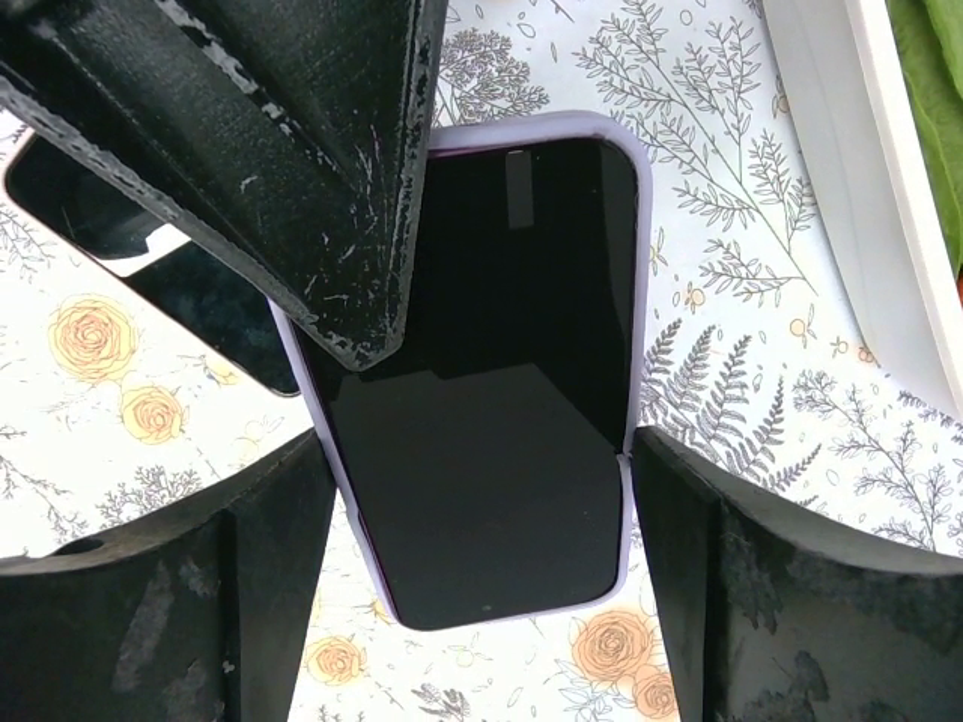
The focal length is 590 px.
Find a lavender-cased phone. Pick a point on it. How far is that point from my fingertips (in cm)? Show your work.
Where the fingertips would meet: pixel (480, 444), depth ~ 14.9 cm
Lavender-cased phone: pixel (462, 349), depth ~ 12.6 cm
Ahead = object depth - fingertip depth = 12.6 - 14.9 = -2.3 cm
Right of the fingertips ~ -0.3 cm
Down from the fingertips ~ -2.3 cm
Distance = sqrt(ahead**2 + right**2 + down**2) = sqrt((-2.3)**2 + (-0.3)**2 + (-2.3)**2) = 3.3 cm
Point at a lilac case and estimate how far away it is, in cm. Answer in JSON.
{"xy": [574, 124], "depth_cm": 10.3}
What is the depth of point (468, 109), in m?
0.261
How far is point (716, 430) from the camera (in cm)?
29.6
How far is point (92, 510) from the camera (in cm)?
26.6
